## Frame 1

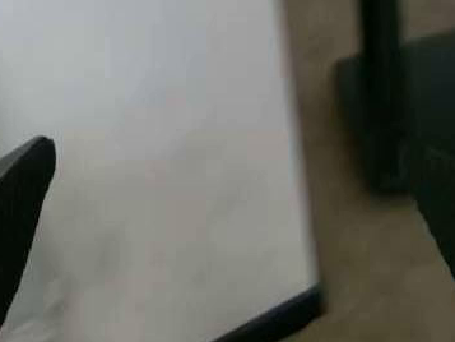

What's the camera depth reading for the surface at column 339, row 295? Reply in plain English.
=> About 76.8cm from the camera.
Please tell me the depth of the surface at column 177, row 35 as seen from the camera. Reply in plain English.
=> Somewhere near 49.7cm.
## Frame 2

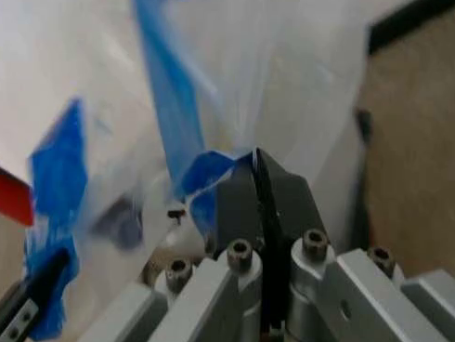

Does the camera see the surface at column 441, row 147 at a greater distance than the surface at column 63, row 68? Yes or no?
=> no
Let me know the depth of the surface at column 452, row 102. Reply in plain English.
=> Somewhere near 46.2cm.
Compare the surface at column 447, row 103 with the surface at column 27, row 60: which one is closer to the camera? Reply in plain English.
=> The surface at column 447, row 103 is closer.
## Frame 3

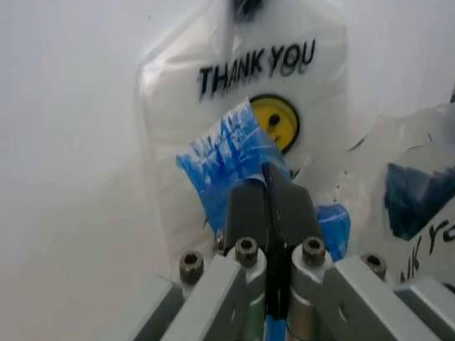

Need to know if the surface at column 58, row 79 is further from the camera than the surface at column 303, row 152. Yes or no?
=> no
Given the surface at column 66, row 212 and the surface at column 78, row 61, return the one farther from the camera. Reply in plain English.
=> The surface at column 66, row 212 is the farther one.
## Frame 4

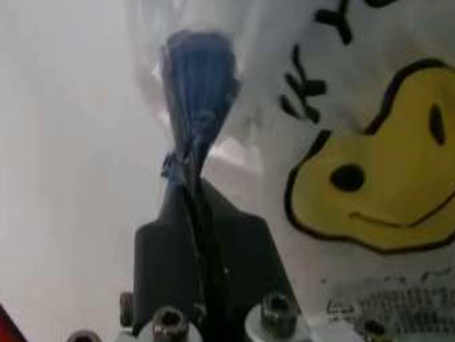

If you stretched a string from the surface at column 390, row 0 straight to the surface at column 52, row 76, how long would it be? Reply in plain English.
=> That's roughly 32.2cm.
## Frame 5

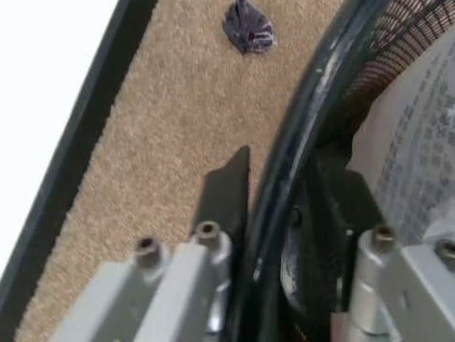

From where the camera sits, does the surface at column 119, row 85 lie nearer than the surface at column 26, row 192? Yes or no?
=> no
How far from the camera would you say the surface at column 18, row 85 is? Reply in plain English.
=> Somewhere near 25.8cm.
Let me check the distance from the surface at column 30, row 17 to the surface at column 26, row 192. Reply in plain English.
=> ~13.0cm
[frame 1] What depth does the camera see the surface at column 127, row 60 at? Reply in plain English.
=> I'd say 48.6cm.
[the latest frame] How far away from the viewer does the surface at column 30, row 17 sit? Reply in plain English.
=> It's roughly 24.4cm from the lens.
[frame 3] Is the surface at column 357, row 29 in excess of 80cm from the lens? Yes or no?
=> no
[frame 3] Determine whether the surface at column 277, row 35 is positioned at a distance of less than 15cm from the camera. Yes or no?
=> no
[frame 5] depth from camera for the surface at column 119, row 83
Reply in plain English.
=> Depth: 36.8cm.
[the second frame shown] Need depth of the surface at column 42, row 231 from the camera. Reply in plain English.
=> 23.6cm or so.
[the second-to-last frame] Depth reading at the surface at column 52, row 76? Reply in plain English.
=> Its depth is about 43.4cm.
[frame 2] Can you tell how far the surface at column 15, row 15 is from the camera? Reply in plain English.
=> I'd estimate 53.0cm.
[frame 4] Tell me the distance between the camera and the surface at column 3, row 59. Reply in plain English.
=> I'd estimate 45.7cm.
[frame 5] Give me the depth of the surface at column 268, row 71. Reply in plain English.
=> 35.2cm or so.
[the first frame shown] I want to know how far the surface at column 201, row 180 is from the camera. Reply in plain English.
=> Close to 57.5cm.
